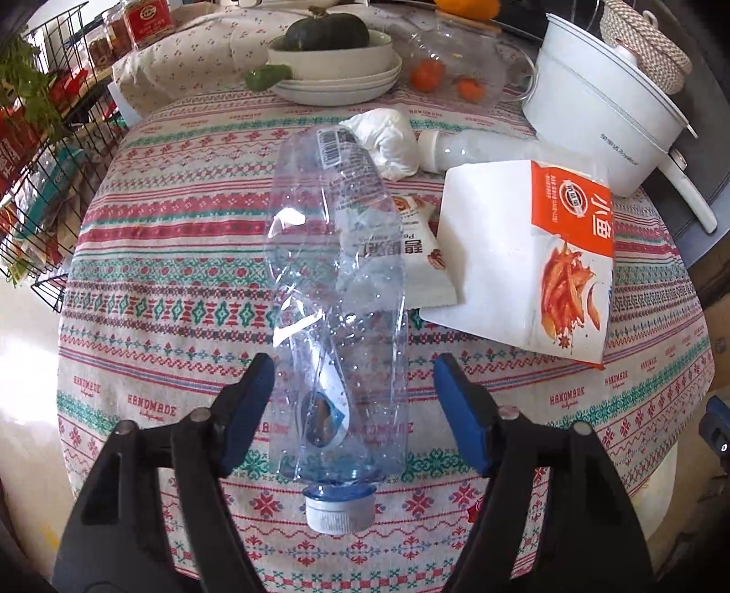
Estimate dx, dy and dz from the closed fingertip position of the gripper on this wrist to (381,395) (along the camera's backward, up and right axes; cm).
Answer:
(2.6, -0.8, 1.1)

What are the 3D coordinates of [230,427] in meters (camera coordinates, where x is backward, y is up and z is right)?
(-0.067, -0.040, -0.035)

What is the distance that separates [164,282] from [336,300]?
0.473ft

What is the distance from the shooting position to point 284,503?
11.9 centimetres

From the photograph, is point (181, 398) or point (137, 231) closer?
point (181, 398)

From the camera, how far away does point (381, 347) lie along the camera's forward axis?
0.11 meters

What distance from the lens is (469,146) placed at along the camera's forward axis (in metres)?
0.19

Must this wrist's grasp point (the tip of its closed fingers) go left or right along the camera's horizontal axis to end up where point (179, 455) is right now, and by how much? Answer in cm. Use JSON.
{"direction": "left", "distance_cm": 4.5}

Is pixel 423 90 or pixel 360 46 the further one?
pixel 423 90

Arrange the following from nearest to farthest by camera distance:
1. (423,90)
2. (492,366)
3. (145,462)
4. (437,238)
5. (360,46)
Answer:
(145,462), (492,366), (437,238), (360,46), (423,90)

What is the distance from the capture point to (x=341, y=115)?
0.876 ft

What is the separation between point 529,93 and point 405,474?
43.1cm

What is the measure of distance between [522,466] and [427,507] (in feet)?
0.36

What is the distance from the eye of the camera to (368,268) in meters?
0.12

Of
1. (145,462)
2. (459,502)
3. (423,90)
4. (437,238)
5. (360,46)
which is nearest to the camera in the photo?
(145,462)

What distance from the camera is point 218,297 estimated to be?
0.564 feet

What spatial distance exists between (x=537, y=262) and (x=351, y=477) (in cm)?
14.8

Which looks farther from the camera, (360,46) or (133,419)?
(360,46)

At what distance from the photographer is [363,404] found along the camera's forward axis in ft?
0.34

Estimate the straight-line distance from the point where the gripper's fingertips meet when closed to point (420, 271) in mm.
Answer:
64

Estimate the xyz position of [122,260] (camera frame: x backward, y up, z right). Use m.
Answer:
(-0.178, 0.024, -0.197)

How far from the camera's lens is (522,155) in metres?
0.17

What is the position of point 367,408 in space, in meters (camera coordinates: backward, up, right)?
(-0.103, -0.047, 0.005)

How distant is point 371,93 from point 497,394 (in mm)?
313

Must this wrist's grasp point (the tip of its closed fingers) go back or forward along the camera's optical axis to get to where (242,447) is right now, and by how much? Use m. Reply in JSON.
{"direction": "back", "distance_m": 0.058}

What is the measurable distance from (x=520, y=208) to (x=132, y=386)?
0.912 ft

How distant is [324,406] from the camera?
104 millimetres
